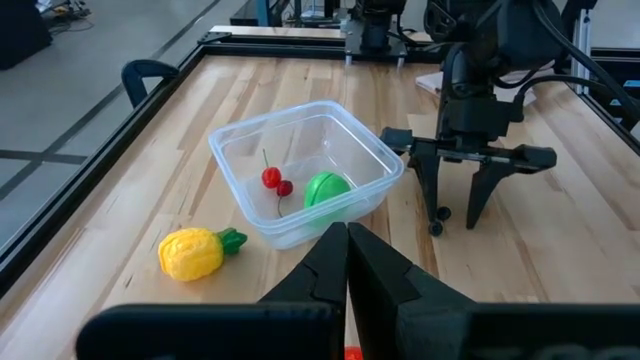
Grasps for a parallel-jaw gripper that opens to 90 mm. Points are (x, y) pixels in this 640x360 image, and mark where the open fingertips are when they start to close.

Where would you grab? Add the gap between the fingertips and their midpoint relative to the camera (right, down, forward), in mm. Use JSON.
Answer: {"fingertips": [[216, 194], [245, 185]], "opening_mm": 31, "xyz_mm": [-97, 7, 346]}

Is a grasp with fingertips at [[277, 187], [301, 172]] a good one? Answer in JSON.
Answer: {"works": false, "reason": "finger_hits_object"}

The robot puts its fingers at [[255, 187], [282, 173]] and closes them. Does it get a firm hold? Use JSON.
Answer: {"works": true}

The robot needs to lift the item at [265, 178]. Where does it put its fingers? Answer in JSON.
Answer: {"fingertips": [[258, 190], [287, 177]]}

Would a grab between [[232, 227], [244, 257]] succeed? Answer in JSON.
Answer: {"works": false, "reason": "blocked"}

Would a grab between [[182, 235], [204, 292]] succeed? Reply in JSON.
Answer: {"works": true}

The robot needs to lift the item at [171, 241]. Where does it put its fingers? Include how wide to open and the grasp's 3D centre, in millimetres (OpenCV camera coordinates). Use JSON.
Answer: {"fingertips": [[156, 252], [232, 272]], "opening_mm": 83, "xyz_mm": [-123, 76, 309]}

